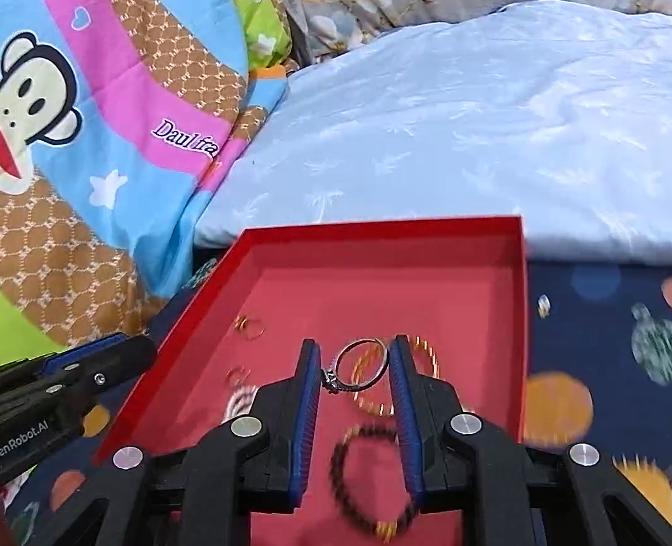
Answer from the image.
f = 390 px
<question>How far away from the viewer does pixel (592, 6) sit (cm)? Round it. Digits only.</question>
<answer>62</answer>
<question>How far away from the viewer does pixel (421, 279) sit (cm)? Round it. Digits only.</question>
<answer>30</answer>
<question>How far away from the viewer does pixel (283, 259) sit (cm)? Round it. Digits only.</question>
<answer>36</answer>
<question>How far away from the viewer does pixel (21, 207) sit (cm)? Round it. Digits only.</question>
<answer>35</answer>
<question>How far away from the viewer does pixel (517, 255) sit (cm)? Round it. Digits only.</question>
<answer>26</answer>
